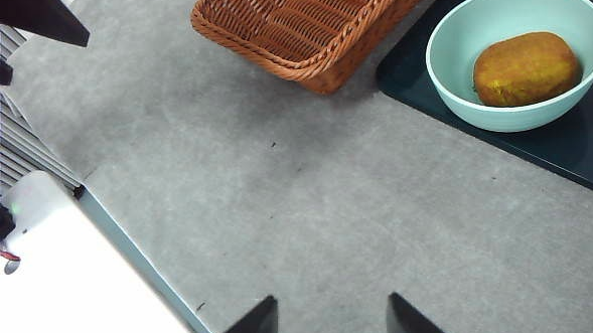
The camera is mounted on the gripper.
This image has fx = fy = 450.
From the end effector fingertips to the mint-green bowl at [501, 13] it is 326 millimetres.
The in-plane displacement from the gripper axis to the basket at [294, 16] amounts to 38 millimetres left and 80 millimetres up.
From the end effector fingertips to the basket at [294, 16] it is 433 millimetres.
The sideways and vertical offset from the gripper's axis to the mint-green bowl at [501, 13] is 135 millimetres right and 80 millimetres up.
